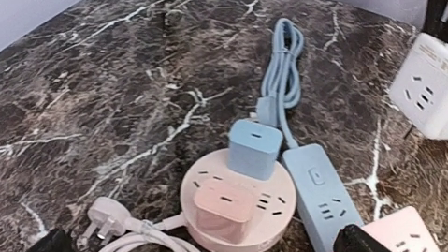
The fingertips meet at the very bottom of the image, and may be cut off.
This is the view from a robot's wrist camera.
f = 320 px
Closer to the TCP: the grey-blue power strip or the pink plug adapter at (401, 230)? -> The pink plug adapter
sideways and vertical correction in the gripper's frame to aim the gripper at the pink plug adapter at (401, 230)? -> Right 13.0 cm, down 7.3 cm
